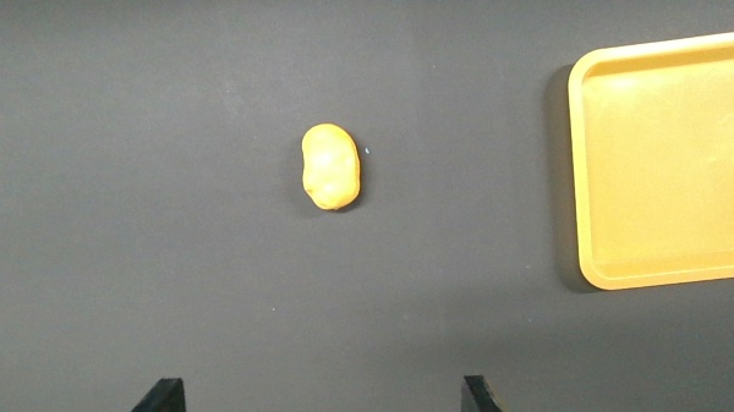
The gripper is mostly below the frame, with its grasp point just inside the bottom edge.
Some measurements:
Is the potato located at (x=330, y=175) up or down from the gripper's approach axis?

Up.

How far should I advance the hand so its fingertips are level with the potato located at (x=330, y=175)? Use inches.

13.5in.

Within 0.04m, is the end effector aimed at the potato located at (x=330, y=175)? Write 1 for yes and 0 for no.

0

